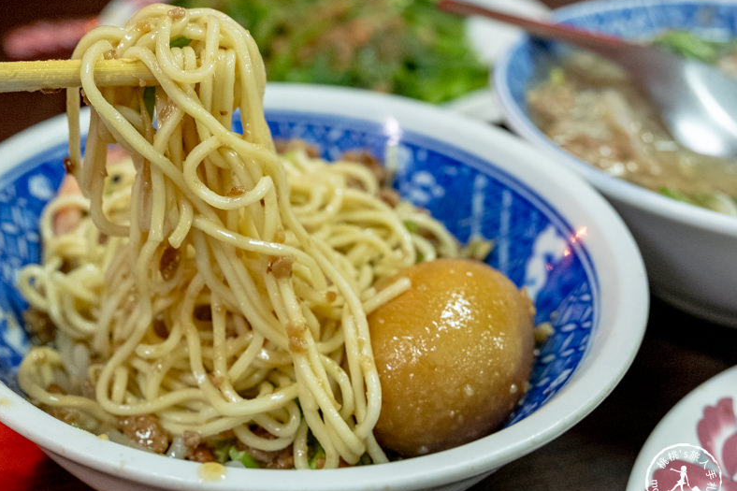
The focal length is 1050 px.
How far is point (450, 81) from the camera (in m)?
0.408
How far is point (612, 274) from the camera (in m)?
0.239
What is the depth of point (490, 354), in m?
0.237
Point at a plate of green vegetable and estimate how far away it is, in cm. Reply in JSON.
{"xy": [354, 18], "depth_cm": 43.9}
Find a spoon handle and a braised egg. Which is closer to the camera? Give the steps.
Spoon handle: pixel (539, 26), depth ≈ 34.1 cm
Braised egg: pixel (451, 354), depth ≈ 23.6 cm
Compare the depths: 23.6 < 34.1
Closer to the camera: braised egg
